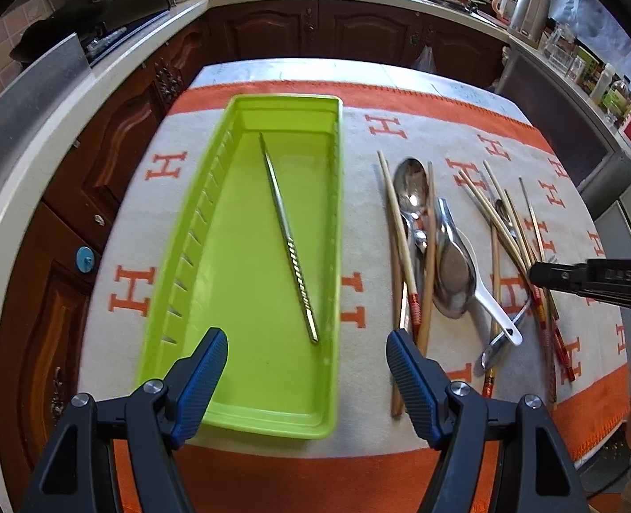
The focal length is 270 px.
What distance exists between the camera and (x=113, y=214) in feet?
1.151

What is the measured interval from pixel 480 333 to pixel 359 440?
0.431 feet

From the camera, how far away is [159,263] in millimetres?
212

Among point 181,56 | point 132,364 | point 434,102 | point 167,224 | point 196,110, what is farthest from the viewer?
point 181,56

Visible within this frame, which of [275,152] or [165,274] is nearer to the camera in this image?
[165,274]

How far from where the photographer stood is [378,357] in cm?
18.6

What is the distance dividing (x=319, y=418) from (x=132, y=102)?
54.3 cm

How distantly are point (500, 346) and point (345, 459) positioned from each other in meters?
0.150

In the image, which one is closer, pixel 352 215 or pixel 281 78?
pixel 352 215

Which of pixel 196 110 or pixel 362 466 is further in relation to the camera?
pixel 196 110

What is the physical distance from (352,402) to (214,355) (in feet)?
0.382

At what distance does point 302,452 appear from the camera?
15.2cm

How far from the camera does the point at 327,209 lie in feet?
0.787

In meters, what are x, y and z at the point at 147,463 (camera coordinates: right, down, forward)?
(-0.039, 0.049, 0.041)

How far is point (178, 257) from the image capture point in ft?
0.583

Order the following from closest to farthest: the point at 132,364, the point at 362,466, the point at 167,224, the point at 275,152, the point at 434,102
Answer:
the point at 362,466 < the point at 132,364 < the point at 167,224 < the point at 275,152 < the point at 434,102

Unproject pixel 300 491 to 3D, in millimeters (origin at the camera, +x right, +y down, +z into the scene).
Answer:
(-8, 162, 138)

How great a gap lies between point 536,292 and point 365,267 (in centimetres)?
18.2

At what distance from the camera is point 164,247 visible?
21.9 centimetres

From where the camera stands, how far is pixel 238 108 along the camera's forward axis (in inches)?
10.32

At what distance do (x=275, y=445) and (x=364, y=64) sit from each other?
562 mm

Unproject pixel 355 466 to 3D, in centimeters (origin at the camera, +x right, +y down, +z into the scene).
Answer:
(3.0, 14.5, 14.8)

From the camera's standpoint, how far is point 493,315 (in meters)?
0.180
